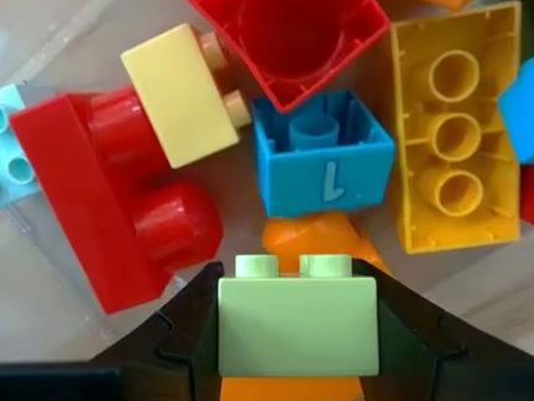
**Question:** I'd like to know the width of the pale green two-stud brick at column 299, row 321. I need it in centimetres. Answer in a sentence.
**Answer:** The span of the pale green two-stud brick at column 299, row 321 from edge to edge is 1.9 centimetres.

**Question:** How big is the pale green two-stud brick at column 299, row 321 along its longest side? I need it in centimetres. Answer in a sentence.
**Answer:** The estimated length of the pale green two-stud brick at column 299, row 321 is 3.1 centimetres.

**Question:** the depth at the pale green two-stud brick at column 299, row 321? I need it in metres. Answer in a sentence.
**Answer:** The pale green two-stud brick at column 299, row 321 lies at roughly 0.079 metres from the camera.

